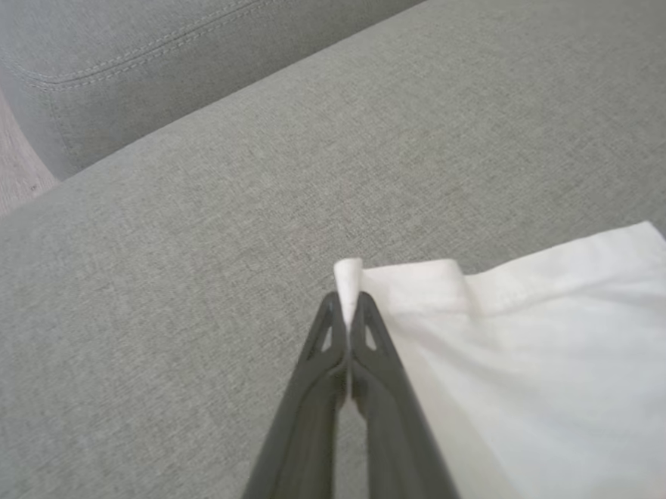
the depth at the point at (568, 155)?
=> 16 cm
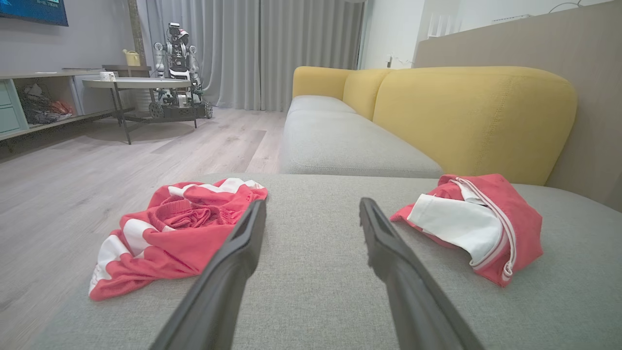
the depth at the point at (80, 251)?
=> 79 cm
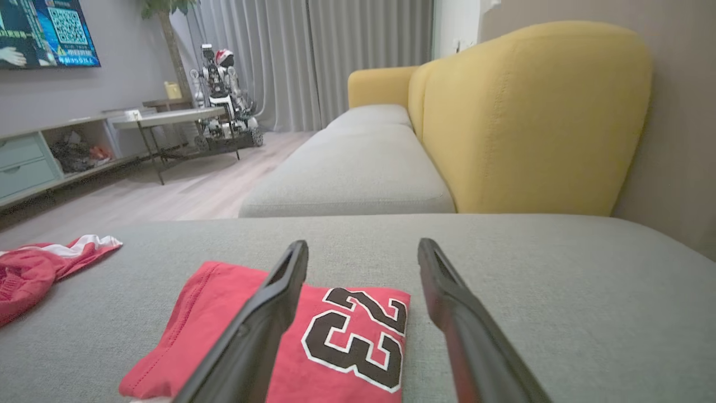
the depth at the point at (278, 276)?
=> 9 cm
